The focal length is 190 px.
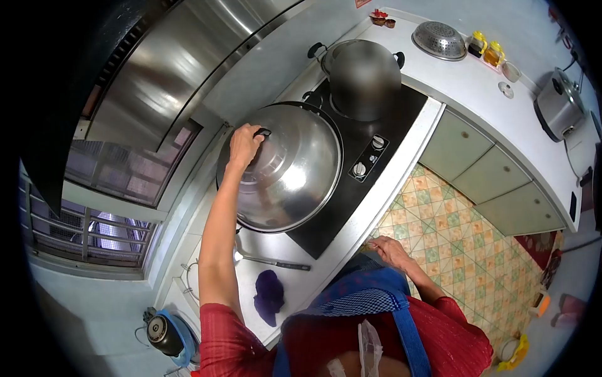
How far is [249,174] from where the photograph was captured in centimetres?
46.9

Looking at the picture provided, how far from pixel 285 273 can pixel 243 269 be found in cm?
18.2

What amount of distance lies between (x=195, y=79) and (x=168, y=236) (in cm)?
66.8

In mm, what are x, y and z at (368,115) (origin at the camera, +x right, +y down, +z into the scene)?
(229, -304, 762)

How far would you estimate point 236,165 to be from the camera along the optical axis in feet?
1.19

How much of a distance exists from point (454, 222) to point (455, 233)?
3.16 inches

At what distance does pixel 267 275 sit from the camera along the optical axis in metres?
0.63

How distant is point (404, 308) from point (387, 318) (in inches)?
1.20

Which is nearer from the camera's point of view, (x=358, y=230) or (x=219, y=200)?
(x=219, y=200)

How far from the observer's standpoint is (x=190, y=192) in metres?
0.68

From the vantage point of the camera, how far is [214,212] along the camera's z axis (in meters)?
0.32

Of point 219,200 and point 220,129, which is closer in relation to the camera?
point 219,200

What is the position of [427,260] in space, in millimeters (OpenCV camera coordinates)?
(792, 514, 1114)

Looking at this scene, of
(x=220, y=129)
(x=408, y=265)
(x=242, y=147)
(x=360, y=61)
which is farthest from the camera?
(x=220, y=129)

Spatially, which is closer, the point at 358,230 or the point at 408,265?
the point at 408,265

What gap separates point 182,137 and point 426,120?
1.03 m

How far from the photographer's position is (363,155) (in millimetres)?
653

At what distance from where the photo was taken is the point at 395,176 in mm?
608

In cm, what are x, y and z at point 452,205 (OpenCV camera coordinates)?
(99.8, 13.6, 113.2)

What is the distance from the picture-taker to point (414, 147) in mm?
614

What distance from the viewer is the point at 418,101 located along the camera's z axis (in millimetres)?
775

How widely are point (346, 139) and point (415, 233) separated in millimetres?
856

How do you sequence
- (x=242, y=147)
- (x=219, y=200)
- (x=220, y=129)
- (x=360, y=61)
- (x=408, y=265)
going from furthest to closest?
(x=220, y=129) → (x=360, y=61) → (x=408, y=265) → (x=242, y=147) → (x=219, y=200)
